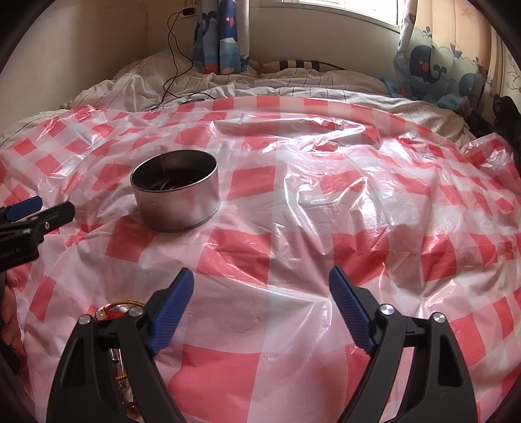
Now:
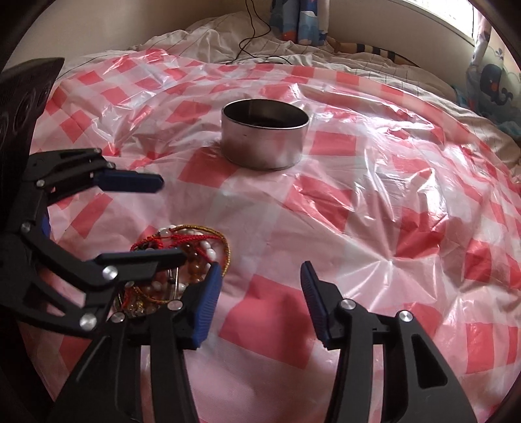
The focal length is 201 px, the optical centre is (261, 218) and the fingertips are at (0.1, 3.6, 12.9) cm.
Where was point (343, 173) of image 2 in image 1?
[261, 215]
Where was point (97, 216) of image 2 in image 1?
[47, 300]
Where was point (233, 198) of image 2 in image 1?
[151, 271]
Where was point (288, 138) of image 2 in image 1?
[198, 192]
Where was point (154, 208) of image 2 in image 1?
[91, 287]
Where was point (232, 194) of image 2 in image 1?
[149, 267]
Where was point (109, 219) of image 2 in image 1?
[57, 302]
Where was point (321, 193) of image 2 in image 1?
[236, 245]
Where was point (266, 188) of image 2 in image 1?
[180, 254]
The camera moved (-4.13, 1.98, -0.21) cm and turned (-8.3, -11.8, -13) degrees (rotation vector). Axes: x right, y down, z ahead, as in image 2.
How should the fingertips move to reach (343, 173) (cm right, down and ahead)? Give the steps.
Same point in image 1: (261, 215)
Lens distortion: too large to triangulate
Estimated depth ≈ 19.2 cm
Right of the camera ≈ 8.4 cm
Down from the camera ≈ -4.6 cm
From the fingertips = (right, down, depth) − fingertips = (8.4, -4.6, 19.2) − (0.1, 3.6, 12.9) = (8.3, -8.2, 6.3) cm
Between the fingers? no
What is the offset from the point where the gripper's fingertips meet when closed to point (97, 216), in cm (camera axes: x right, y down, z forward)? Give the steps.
Same point in image 1: (47, 300)
Lens distortion: too large to triangulate
Estimated depth ≈ 16.0 cm
Right of the camera ≈ -17.5 cm
Down from the camera ≈ -0.2 cm
From the fingertips = (right, down, depth) − fingertips = (-17.5, -0.2, 16.0) − (0.1, 3.6, 12.9) = (-17.6, -3.8, 3.1) cm
Between the fingers? no
